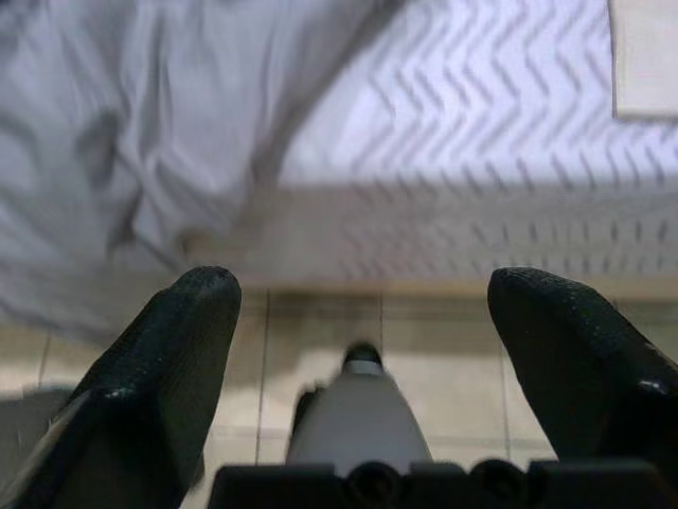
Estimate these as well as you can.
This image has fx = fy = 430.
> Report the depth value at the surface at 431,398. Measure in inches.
Its depth is about 25.9 inches.
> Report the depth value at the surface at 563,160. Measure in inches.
Its depth is about 11.1 inches.
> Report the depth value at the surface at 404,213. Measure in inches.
Its depth is about 12.7 inches.
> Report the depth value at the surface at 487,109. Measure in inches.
Its depth is about 11.1 inches.
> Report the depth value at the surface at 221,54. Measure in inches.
Its depth is about 9.6 inches.
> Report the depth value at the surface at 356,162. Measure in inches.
Its depth is about 11.2 inches.
